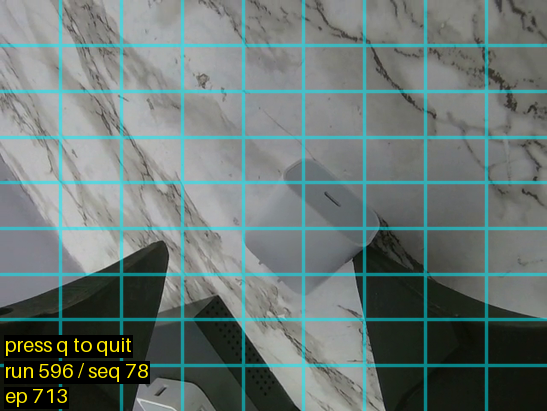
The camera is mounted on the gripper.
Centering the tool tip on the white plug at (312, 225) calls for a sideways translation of 2.0 centimetres right.
